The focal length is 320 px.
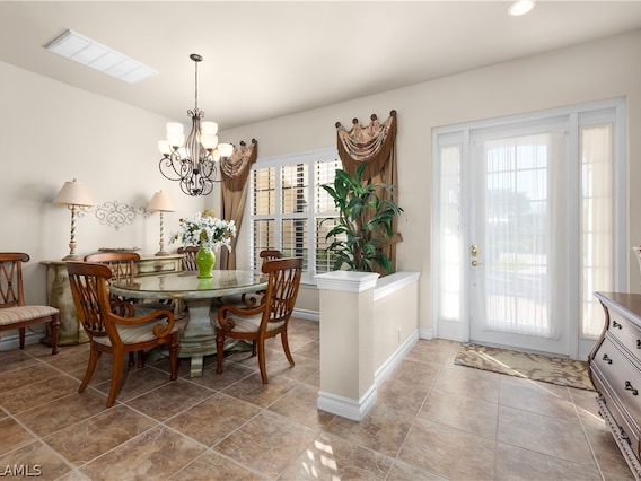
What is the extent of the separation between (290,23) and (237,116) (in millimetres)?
2322

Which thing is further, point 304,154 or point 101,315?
point 304,154

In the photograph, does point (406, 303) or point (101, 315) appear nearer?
point (101, 315)

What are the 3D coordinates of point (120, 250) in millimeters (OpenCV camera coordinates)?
(-2542, 120, 4031)

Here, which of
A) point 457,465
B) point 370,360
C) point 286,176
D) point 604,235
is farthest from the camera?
point 286,176

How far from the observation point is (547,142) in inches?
122

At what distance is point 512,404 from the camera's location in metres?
2.23

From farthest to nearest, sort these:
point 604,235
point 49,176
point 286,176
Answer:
point 286,176, point 49,176, point 604,235

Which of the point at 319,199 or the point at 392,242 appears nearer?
the point at 392,242

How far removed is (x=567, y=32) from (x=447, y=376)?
315 centimetres

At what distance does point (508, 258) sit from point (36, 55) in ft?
17.1

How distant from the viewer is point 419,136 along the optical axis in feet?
12.0

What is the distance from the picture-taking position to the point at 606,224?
9.52 ft

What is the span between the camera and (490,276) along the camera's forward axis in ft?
11.2

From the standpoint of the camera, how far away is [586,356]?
2982mm

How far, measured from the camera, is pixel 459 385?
252cm

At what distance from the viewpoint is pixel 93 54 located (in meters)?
3.14

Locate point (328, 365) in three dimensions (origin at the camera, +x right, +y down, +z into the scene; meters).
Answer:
(0.06, 0.86, 2.17)

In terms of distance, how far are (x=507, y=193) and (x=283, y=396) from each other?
2.92 m

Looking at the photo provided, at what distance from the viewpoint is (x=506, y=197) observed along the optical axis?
3.29 meters

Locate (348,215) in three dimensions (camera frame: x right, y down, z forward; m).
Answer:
(0.31, -0.29, 3.59)

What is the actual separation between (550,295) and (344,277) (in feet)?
7.75

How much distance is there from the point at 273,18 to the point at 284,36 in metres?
0.24
